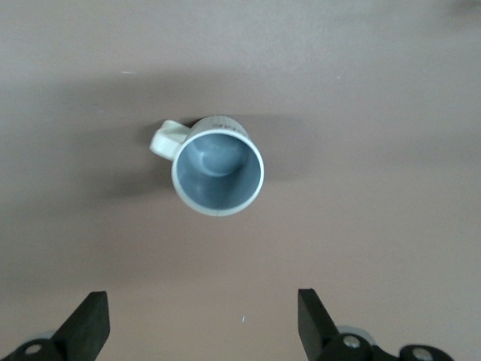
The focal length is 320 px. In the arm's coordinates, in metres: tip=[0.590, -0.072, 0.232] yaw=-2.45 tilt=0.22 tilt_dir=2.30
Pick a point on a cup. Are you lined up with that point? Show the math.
Cup: pixel (217, 161)
Spot straight below the gripper: (212, 162)
Offset right in the picture ~ 0.006 m
Offset up in the picture ~ 0.001 m
Picture right, in the arm's axes = (cos(yaw), sin(yaw)) = (cos(-2.45), sin(-2.45)) = (-0.770, -0.638)
Picture up, in the arm's axes = (-sin(yaw), cos(yaw)) = (0.638, -0.770)
Move = offset right * picture right + offset up * picture up = 0.006 * (-0.770, -0.638) + 0.001 * (0.638, -0.770) = (-0.004, -0.005) m
Goal = tip + move = (0.590, -0.072) + (-0.004, -0.005) = (0.586, -0.077) m
Length of the move = sqrt((-0.004)**2 + (-0.005)**2) = 0.006 m
Lined up (within 0.02 m)? 0.006 < 0.02, so yes
